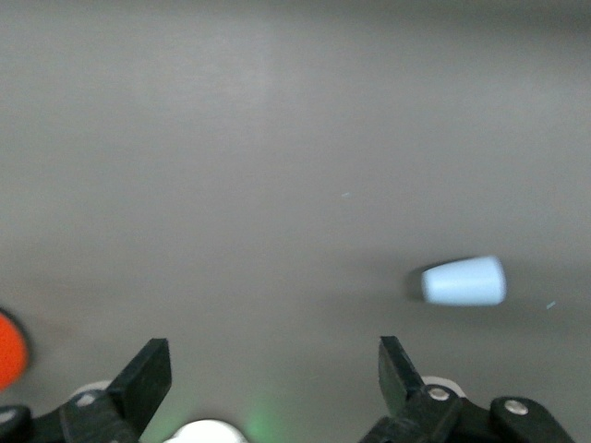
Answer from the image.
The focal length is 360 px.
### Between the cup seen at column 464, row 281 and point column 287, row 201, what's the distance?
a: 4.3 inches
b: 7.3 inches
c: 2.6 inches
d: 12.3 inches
d

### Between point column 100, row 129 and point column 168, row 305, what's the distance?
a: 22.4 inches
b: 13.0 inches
b

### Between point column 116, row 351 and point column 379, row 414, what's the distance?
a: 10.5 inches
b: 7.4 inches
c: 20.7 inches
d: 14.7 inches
c

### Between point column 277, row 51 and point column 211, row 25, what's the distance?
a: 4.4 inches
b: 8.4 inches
a

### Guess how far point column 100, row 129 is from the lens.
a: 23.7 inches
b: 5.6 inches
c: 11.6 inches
a

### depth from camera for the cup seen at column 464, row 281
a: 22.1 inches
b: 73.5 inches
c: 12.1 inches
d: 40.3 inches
a

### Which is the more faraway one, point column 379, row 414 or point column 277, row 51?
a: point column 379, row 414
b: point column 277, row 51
a

